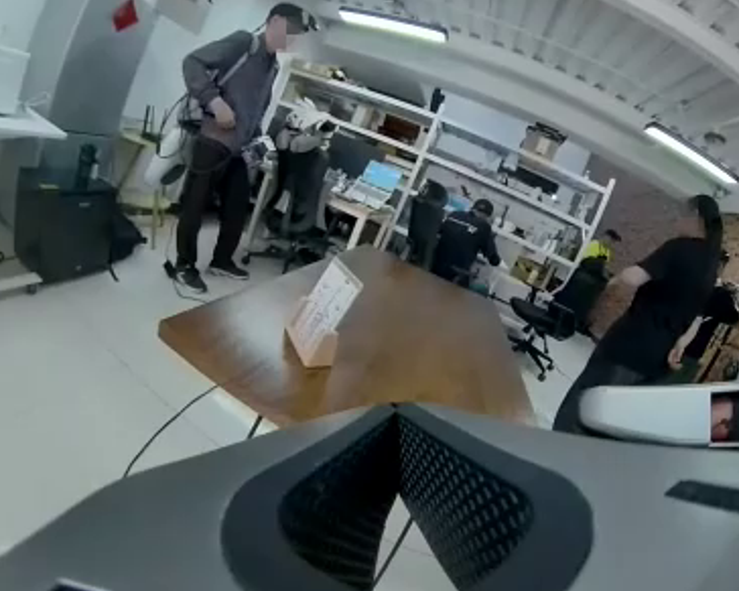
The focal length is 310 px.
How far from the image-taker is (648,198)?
3.490m

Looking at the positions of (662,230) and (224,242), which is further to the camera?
(662,230)

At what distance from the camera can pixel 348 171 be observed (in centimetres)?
280.1

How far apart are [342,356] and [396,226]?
2.772 metres

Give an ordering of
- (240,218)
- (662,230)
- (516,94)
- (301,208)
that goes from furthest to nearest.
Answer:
(662,230), (516,94), (301,208), (240,218)

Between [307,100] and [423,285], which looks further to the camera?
[307,100]

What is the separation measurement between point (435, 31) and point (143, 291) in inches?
117.19

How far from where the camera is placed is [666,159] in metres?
2.496

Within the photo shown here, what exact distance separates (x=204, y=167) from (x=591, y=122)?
3.941 metres

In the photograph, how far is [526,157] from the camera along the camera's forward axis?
8.571 feet

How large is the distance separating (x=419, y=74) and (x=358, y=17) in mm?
1204

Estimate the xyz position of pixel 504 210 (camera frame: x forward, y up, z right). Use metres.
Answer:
(3.520, 1.047, 1.700)

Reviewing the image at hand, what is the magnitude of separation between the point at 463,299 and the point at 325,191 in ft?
4.684

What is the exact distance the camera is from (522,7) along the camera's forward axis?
5.578ft

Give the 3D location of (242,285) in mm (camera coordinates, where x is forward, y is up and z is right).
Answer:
(2023, 54, -856)

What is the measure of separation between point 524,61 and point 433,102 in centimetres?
242.9

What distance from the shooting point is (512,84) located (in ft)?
9.275

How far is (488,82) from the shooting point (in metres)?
2.903

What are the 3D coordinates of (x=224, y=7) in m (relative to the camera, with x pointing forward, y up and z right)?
(1.723, 2.271, -1.262)

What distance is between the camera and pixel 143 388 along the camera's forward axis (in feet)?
3.437

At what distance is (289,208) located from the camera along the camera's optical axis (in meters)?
2.077

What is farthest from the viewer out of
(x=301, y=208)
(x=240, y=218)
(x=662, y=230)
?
(x=662, y=230)
